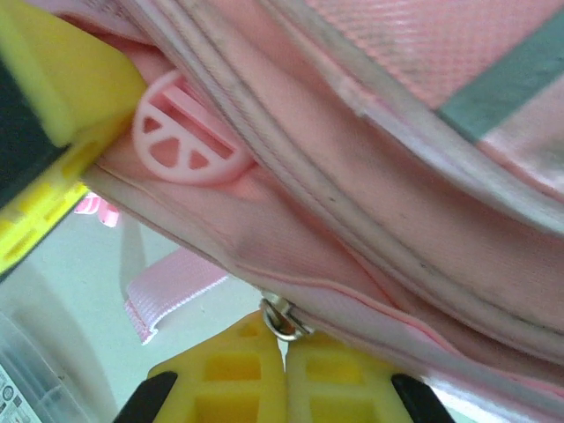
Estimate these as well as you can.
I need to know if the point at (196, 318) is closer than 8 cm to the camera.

No

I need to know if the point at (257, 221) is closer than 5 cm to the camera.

No

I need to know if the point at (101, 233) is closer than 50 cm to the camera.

Yes

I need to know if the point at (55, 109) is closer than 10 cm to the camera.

Yes

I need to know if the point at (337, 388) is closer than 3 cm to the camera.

No

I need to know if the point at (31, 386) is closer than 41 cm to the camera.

Yes

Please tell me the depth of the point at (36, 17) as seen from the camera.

Approximately 7.1 cm

